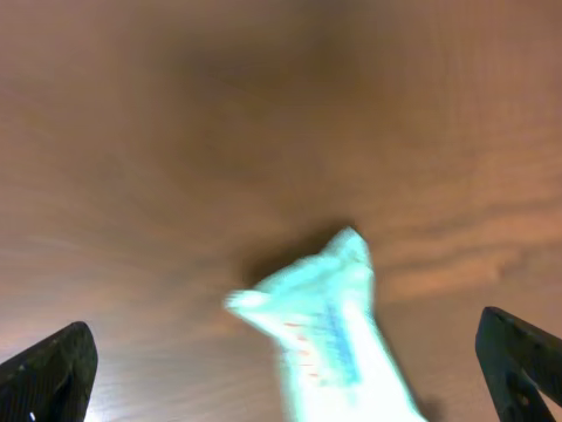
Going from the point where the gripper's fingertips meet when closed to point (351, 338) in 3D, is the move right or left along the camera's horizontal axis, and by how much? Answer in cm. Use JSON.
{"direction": "right", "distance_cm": 4.0}

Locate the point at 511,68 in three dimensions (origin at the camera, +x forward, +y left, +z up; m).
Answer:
(0.271, -0.165, 0.102)

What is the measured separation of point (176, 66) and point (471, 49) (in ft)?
0.65

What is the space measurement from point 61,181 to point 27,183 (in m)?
0.01

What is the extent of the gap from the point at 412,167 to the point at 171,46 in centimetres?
16.3

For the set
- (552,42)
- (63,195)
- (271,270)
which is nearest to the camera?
(63,195)

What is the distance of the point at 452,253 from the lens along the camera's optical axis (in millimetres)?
255

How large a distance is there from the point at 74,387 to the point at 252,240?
0.451 feet

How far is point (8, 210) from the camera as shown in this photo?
0.18m

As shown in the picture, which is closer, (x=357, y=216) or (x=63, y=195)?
(x=63, y=195)

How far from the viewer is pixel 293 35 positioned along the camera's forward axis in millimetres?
225

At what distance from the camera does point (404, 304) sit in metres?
0.24

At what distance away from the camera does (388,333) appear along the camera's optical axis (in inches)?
9.45

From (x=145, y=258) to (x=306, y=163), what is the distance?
4.13 inches

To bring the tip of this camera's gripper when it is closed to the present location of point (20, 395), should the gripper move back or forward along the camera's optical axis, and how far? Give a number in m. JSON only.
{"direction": "back", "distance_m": 0.028}

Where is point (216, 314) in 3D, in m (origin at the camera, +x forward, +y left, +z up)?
(0.211, 0.036, -0.058)

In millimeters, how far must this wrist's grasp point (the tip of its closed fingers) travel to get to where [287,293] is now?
99

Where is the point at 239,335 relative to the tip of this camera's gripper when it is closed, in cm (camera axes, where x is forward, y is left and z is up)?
(11.9, 2.2, -3.6)

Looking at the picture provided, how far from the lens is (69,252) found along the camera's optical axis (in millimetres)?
190

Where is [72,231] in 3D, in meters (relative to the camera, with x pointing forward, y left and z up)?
(0.191, 0.106, -0.010)

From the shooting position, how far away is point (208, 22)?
0.693 ft

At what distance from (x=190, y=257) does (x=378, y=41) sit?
0.18 meters

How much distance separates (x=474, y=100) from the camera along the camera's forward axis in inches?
10.30

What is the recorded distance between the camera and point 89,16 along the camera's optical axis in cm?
19.4

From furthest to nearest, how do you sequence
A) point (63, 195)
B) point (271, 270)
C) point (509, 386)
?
point (271, 270) → point (63, 195) → point (509, 386)

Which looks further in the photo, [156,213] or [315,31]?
[315,31]
